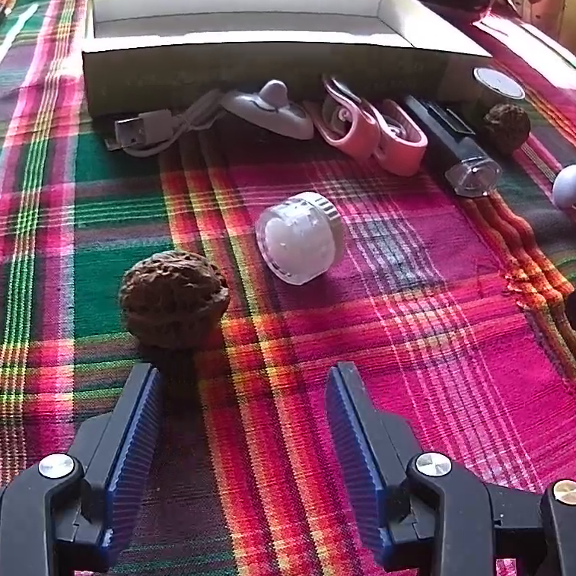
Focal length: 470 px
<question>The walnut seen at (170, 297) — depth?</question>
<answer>127 mm.</answer>
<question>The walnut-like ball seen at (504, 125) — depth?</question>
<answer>221 mm.</answer>
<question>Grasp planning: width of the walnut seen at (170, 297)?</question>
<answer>31 mm.</answer>
